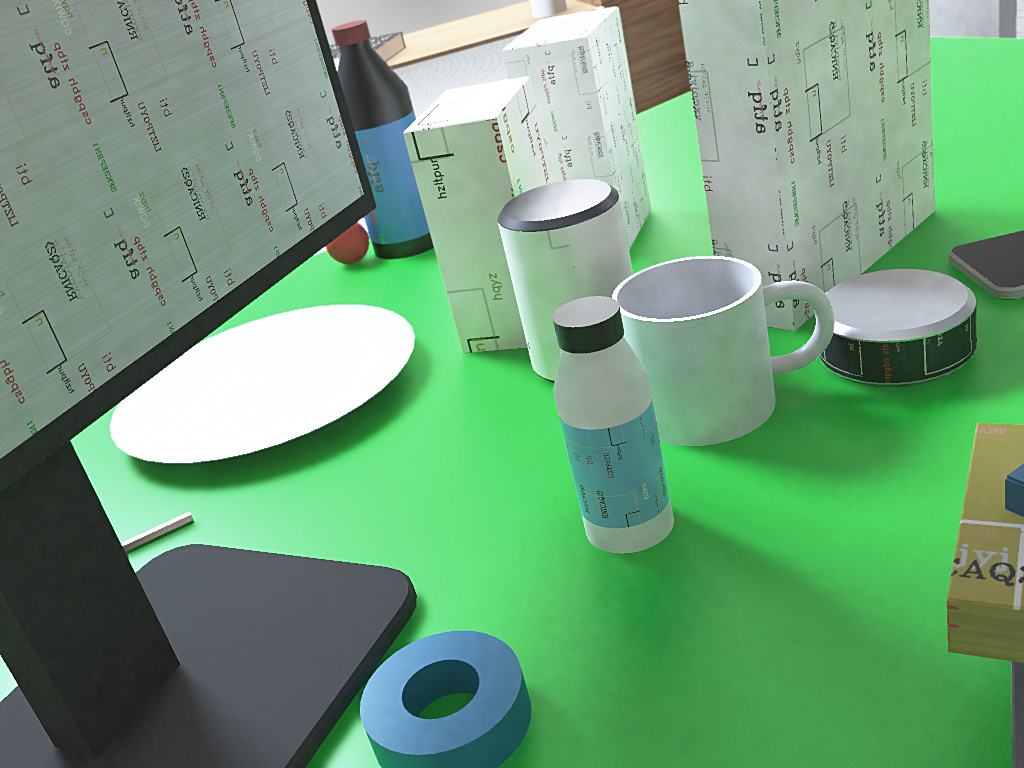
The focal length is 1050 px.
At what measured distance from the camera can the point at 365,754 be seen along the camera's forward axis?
16.64 inches

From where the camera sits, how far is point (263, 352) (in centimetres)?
79.3

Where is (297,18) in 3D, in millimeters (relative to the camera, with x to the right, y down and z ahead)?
(-108, -185, 530)

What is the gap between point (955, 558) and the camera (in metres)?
0.339

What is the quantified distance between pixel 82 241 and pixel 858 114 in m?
0.468

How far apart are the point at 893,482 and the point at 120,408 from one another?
51.3cm

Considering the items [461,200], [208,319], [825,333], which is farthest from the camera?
[461,200]

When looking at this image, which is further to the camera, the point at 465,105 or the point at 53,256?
the point at 465,105

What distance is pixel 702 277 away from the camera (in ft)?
1.957

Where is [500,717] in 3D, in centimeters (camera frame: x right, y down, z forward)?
(-0.4, 12.6, 39.8)

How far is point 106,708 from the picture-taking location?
1.459ft

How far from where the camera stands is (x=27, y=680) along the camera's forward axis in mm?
429

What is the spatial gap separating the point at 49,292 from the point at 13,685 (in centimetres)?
22.2

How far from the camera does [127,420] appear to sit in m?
0.718

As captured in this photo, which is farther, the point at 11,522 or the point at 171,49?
the point at 171,49

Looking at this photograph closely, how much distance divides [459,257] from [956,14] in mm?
2891

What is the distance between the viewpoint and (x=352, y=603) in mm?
494
